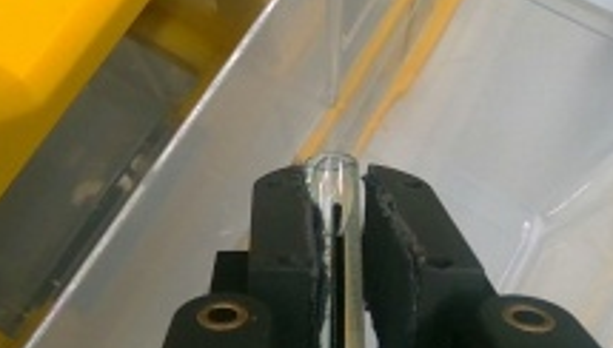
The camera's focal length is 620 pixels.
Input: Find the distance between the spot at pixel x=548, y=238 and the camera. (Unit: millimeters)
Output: 377 mm
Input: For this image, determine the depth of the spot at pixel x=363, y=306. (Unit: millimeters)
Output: 92 mm
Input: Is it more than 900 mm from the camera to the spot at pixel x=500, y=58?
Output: no
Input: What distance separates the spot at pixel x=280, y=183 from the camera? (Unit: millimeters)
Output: 99 mm
